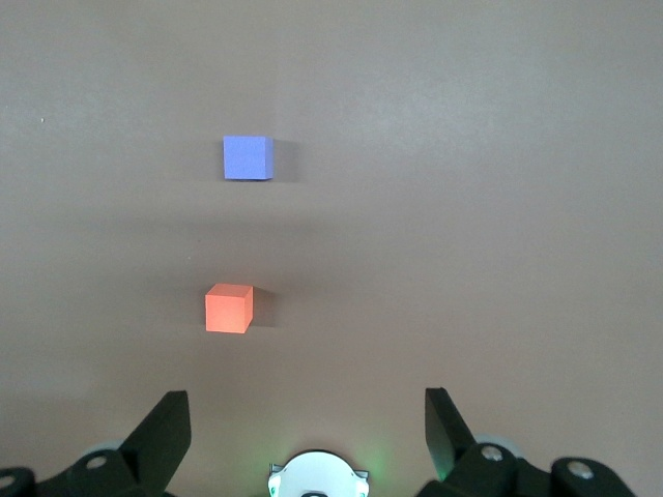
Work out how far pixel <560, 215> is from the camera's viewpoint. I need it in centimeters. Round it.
Looks like 62 cm.
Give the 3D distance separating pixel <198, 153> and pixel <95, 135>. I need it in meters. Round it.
Straight line: 0.17 m.
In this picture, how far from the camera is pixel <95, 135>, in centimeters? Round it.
About 63 cm from the camera.
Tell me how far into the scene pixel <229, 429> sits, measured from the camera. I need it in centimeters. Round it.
The camera is 74 cm from pixel <229, 429>.
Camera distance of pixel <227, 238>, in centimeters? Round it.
The camera is 65 cm from pixel <227, 238>.
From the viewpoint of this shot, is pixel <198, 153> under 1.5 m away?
yes
